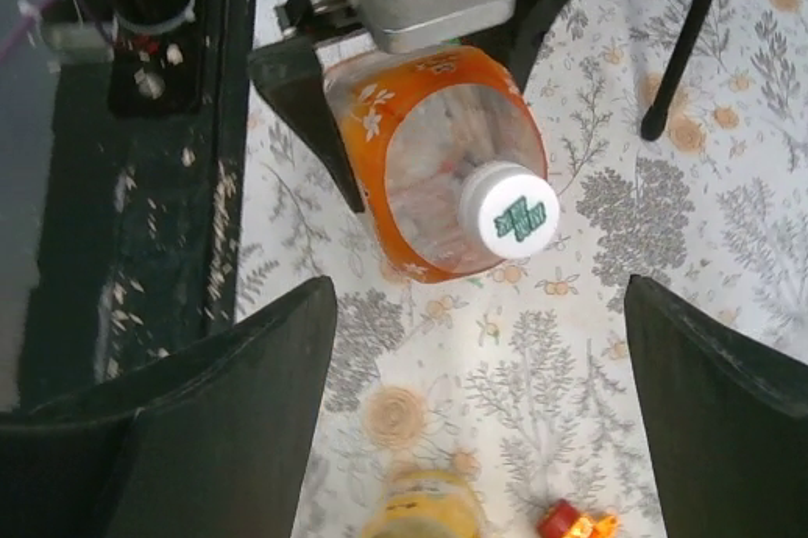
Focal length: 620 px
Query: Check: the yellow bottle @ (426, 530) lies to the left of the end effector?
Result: Yes
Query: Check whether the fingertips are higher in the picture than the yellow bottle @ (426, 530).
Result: Yes
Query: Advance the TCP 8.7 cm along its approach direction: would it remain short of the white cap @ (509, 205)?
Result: No
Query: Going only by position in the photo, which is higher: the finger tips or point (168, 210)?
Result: Point (168, 210)
